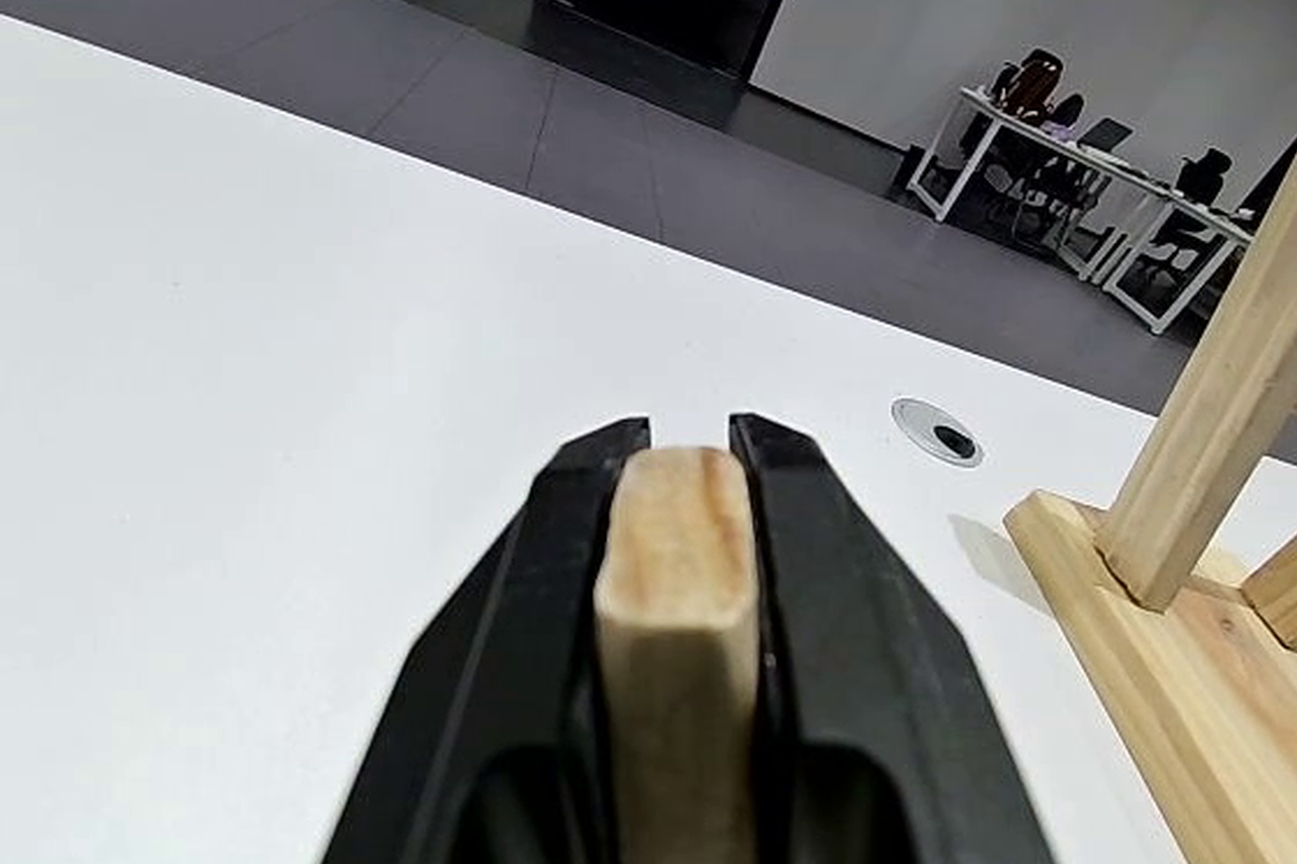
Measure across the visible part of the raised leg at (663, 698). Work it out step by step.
True span ≈ 1.2 cm
Opposite edges: (608, 699), (754, 698)
Span in the image = √((754 - 608)² + (699 - 698)²) = 146 px
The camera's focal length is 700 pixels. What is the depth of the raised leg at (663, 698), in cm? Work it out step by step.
Depth = focal length · true span / span in the image = 700 · 1.2 / 146 = 5.8 cm
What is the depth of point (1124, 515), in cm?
32.3
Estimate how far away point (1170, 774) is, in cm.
25.5
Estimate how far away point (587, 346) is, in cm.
34.5
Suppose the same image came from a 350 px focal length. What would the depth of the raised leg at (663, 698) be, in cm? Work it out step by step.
Depth = focal length · true span / span in the image = 350 · 1.2 / 146 = 2.9 cm
